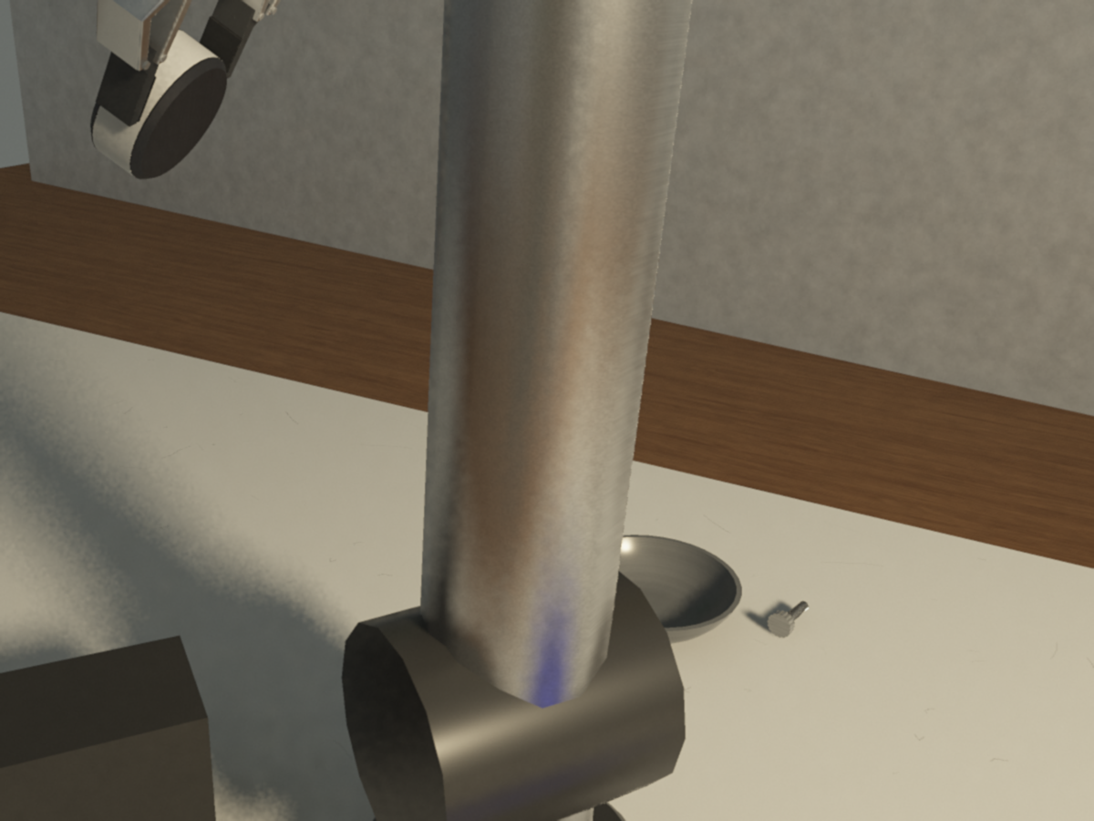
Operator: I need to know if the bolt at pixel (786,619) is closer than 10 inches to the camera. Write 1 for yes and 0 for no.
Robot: 0
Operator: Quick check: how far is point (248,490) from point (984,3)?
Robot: 108.9 inches
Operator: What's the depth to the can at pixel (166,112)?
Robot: 24.0 inches
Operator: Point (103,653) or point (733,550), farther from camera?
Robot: point (733,550)
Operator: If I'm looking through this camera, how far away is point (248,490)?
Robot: 29.0 inches
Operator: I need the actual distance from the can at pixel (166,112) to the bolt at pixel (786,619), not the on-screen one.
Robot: 17.3 inches
